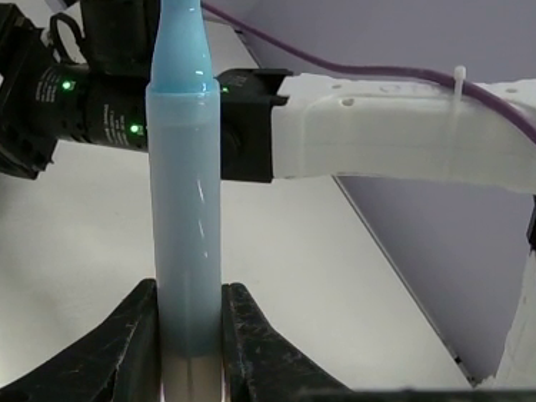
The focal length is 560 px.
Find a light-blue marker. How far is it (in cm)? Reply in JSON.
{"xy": [180, 95], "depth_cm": 10.3}
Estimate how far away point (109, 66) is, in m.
0.375
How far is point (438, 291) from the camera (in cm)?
84.4
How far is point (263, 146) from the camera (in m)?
0.362
